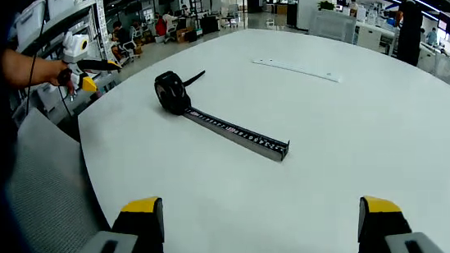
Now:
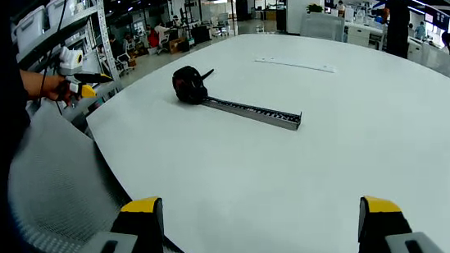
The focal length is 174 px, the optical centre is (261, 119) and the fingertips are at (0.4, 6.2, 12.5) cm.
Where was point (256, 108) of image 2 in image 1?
[238, 128]
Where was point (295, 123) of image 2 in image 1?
[280, 154]
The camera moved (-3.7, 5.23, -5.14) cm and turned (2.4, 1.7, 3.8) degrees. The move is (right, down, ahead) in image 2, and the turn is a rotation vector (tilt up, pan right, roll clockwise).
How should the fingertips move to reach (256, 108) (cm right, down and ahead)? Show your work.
Same point in image 1: (238, 128)
Lens distortion: small
With the camera's turn undone = (238, 128) rotated by (-2.4, -1.7, -3.8) degrees = (234, 137)
Disparity in y = 137 − 108 = 29 px
Pixels from centre = 137 − 119 = 18 px
Depth = (focal length × move down − pixels from centre × move ahead) ÷ disparity = (174 × 5.23 − 18 × (-5.14)) ÷ 29 = (910.02 − (-92.52)) ÷ 29 = 1002.54 ÷ 29 = 34.6 cm
Right of the camera = (x − centre x) × depth ÷ focal length = (256 − 261) × 34.6 ÷ 174 = -1.0 cm
Down from the camera = (y − centre y) × depth ÷ focal length = (108 − 119) × 34.6 ÷ 174 = -2.2 cm
From the fingertips = (right, down, depth) − fingertips = (-1.0, -2.2, 34.6) − (0.4, 6.2, 12.5) = (-1.4, -8.4, 22.1) cm
Would the fingertips close on that exact spot? no
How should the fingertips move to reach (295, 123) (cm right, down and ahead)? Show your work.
Same point in image 1: (280, 154)
Lens distortion: small
With the camera's turn undone = (280, 154) rotated by (-2.4, -1.7, -3.8) degrees = (277, 160)
Disparity in y = 160 − 123 = 37 px
Pixels from centre = 160 − 119 = 41 px
Depth = (focal length × move down − pixels from centre × move ahead) ÷ disparity = (174 × 5.23 − 41 × (-5.14)) ÷ 37 = (910.02 − (-210.74)) ÷ 37 = 1120.76 ÷ 37 = 30.3 cm
Right of the camera = (x − centre x) × depth ÷ focal length = (295 − 261) × 30.3 ÷ 174 = 5.9 cm
Down from the camera = (y − centre y) × depth ÷ focal length = (123 − 119) × 30.3 ÷ 174 = 0.7 cm
From the fingertips = (right, down, depth) − fingertips = (5.9, 0.7, 30.3) − (0.4, 6.2, 12.5) = (5.5, -5.5, 17.8) cm
Would the fingertips close on that exact spot? no
